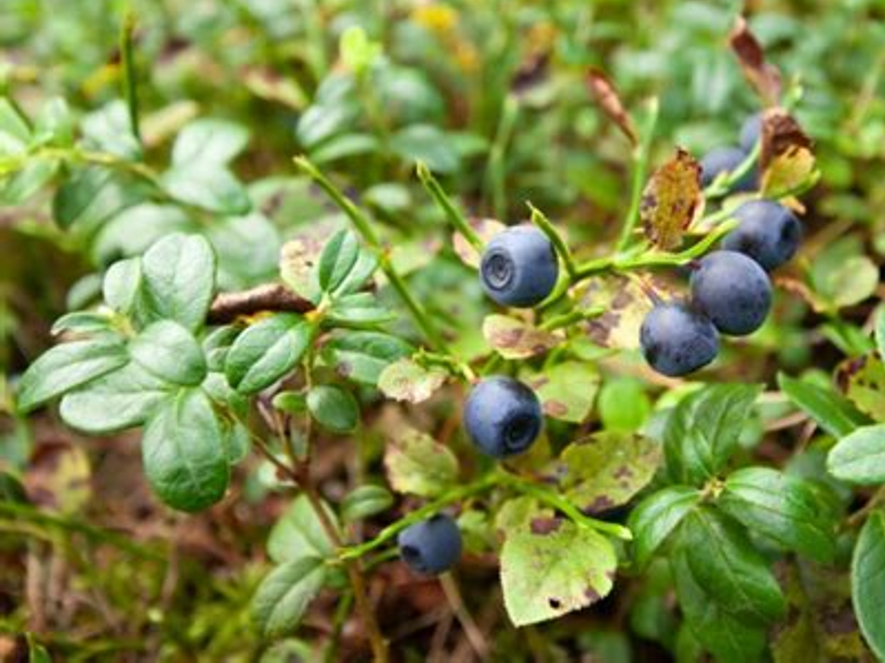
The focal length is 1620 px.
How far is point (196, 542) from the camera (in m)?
0.22
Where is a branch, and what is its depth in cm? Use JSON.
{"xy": [258, 302], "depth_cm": 16.4}
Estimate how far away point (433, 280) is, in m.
0.22
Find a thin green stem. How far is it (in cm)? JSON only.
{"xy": [378, 249], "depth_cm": 17.7}
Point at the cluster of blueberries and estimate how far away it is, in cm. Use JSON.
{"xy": [659, 338], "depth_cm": 15.8}
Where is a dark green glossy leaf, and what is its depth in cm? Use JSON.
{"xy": [185, 453], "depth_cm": 15.5}
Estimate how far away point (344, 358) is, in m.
0.17
